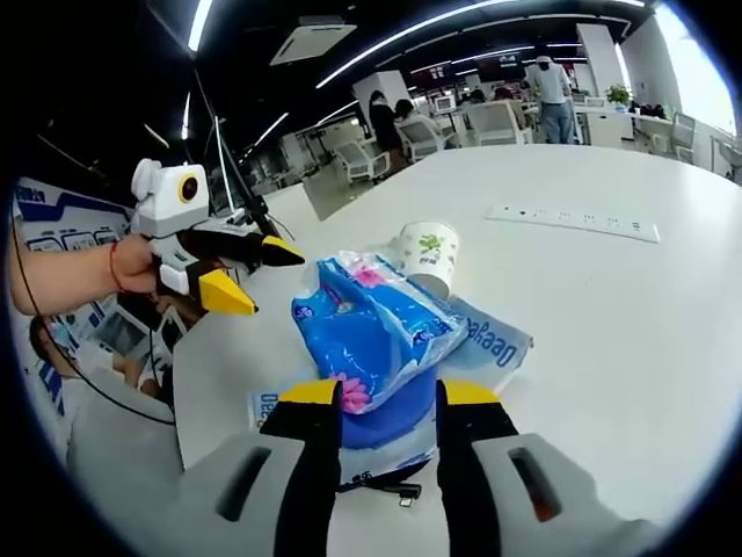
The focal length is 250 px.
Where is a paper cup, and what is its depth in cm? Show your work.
Position in the image: (426, 244)
Edge pixels: (399, 253), (454, 263)
Span in the image = sqrt((454 - 399)^2 + (263 - 253)^2) = 56 px
Physical span: about 5.8 cm
Depth = focal length * physical span / span in the image = 250 * 5.8 / 56 = 25.9 cm
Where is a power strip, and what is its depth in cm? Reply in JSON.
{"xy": [514, 214], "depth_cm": 34.3}
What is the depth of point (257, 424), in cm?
14.8
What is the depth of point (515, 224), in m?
0.321
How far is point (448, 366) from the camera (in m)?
0.159
